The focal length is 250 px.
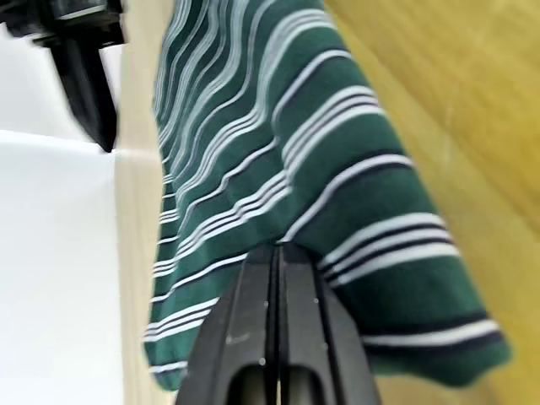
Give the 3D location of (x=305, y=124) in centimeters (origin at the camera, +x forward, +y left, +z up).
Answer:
(9.1, -1.1, 3.4)

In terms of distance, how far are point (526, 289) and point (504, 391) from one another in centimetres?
3.3

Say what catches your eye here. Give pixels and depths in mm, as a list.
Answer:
- T-shirt [278,168]: 107 mm

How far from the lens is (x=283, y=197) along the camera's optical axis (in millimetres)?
103

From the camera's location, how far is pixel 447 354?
0.200 ft

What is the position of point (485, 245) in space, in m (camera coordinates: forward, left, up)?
(0.079, -0.065, -0.008)

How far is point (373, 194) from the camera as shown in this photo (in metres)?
0.074

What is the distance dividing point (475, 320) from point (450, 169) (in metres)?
0.050

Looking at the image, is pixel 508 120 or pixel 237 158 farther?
pixel 237 158

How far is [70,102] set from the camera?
7.54 inches

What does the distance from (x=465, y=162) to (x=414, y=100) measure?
0.029m

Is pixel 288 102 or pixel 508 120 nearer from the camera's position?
pixel 508 120

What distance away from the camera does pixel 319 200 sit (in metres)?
0.087

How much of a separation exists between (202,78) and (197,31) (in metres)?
0.053

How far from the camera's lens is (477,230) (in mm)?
80

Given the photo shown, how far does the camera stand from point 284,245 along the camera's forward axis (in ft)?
0.297

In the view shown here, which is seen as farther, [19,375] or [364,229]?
[19,375]

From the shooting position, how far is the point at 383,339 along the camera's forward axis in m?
0.071
